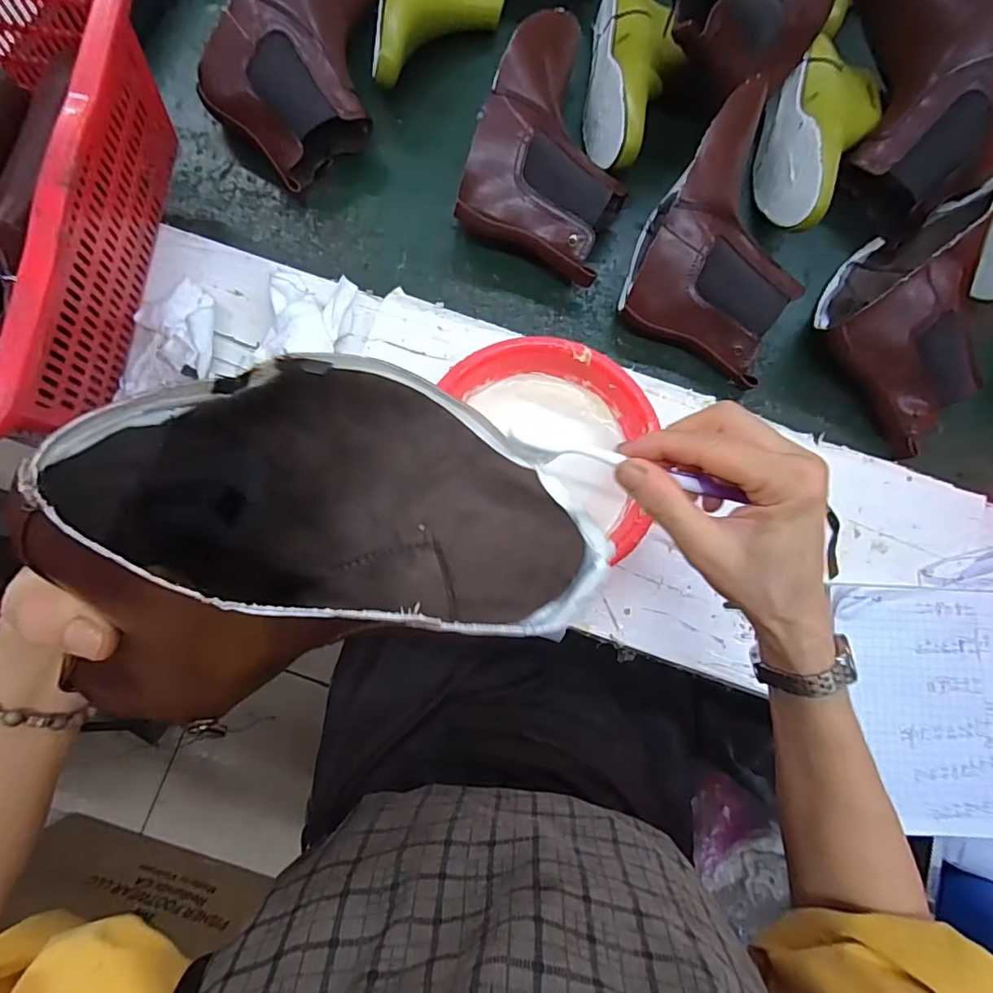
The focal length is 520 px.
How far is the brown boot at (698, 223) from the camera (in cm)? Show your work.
Endpoints: (764, 79), (636, 331)
True size ≈ 27.4 cm
Apparent size = √((764 - 636)² + (331 - 79)²) = 283 px
Distance from the camera = focal length · true size / apparent size = 520 · 27.4 / 283 = 50.3 cm
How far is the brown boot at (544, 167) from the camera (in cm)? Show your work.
Endpoints: (571, 12), (486, 239)
True size ≈ 24.1 cm
Apparent size = √((571 - 486)² + (239 - 12)²) = 242 px
Distance from the camera = focal length · true size / apparent size = 520 · 24.1 / 242 = 51.8 cm
